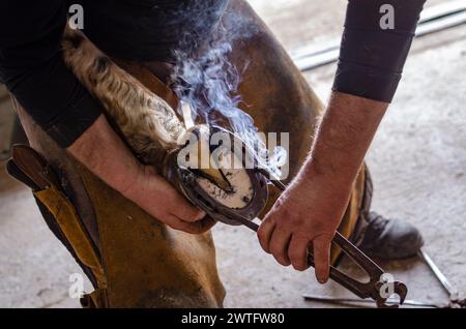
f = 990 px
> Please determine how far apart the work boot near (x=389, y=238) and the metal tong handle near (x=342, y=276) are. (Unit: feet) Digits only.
2.2
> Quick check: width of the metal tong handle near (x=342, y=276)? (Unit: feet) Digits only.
0.2
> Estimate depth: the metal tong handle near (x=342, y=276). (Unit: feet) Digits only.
4.9
